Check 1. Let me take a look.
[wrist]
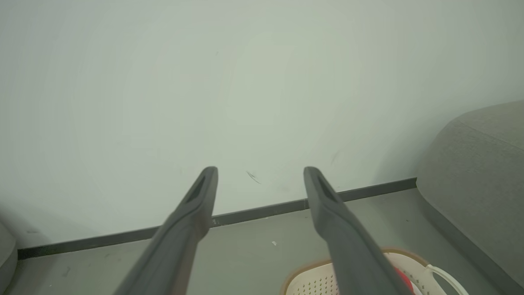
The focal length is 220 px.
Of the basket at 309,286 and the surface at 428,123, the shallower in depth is the basket at 309,286.
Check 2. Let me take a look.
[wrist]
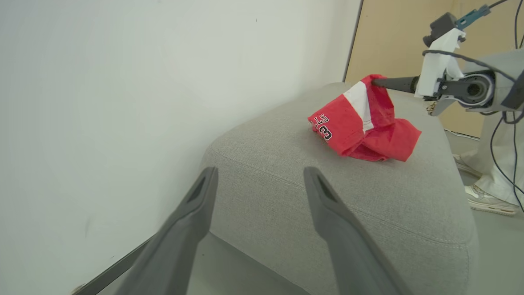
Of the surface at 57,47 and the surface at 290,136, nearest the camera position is the surface at 57,47.
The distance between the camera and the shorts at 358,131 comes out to 38.5 cm.
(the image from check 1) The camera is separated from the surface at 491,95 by 61.3 cm.
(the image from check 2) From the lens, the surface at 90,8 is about 32.5 cm away.
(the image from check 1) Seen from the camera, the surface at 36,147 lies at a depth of 54.1 cm.
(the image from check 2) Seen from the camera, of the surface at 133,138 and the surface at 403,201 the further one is the surface at 133,138.
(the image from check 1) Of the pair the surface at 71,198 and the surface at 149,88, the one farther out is the surface at 71,198.
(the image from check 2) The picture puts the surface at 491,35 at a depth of 125.8 cm.
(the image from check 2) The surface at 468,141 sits 146.2 cm from the camera.
